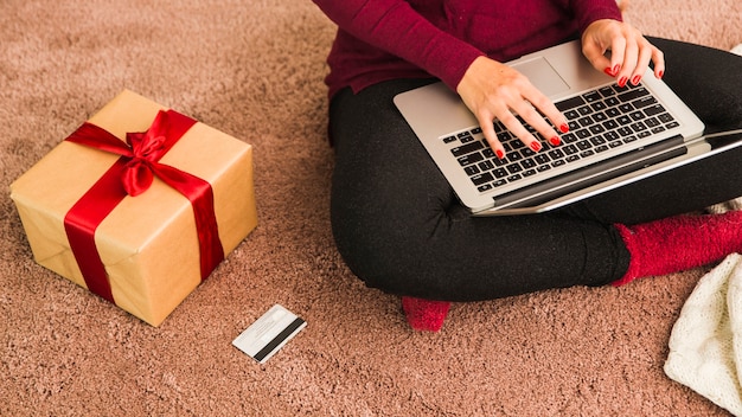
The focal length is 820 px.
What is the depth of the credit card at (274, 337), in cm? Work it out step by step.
Edges: (245, 354), (292, 312)
True size: about 9.7 cm
Size in the image = sqrt((292 - 245)^2 + (354 - 312)^2) = 63 px
Depth = focal length * true size / size in the image = 820 * 9.7 / 63 = 126.3 cm
